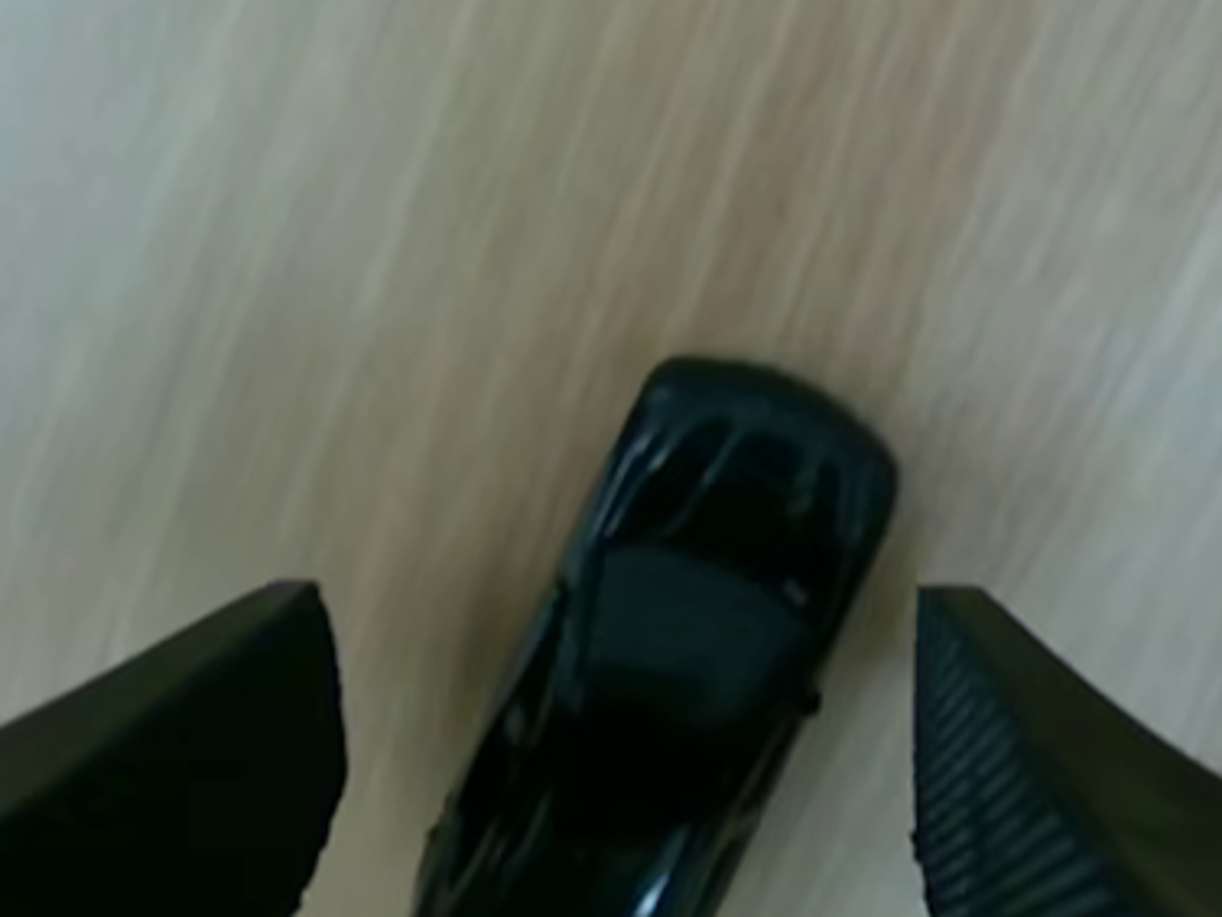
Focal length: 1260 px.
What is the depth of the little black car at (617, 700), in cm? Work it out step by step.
Physical size ≈ 2.7 cm
Edge pixels: (521, 655), (777, 776)
Apparent size = √((777 - 521)² + (776 - 655)²) = 283 px
Depth = focal length × physical size / apparent size = 1260 × 2.7 / 283 = 12.0 cm
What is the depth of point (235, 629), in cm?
10.4
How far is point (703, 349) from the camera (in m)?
0.132
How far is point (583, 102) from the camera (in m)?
0.129
